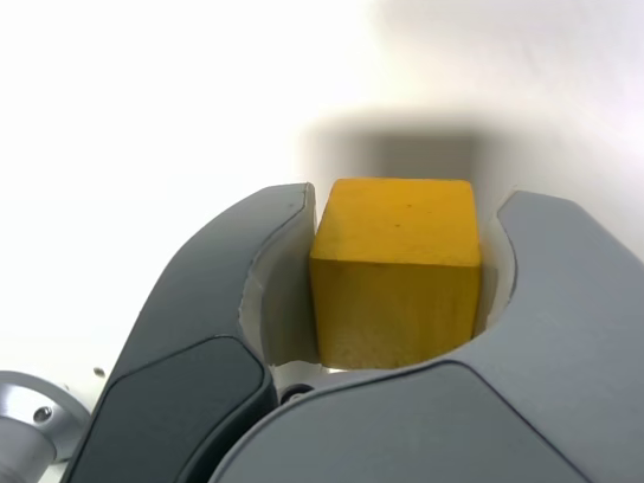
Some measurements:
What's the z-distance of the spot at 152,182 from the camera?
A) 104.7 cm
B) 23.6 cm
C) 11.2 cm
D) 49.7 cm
B
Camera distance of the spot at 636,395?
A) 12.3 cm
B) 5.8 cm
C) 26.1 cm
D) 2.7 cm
B
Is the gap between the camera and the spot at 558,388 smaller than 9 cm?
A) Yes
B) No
A
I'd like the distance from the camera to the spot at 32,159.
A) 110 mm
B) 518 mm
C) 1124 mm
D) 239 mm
D
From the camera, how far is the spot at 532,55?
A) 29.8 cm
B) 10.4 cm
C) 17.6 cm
C
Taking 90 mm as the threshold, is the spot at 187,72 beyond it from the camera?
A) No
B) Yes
B
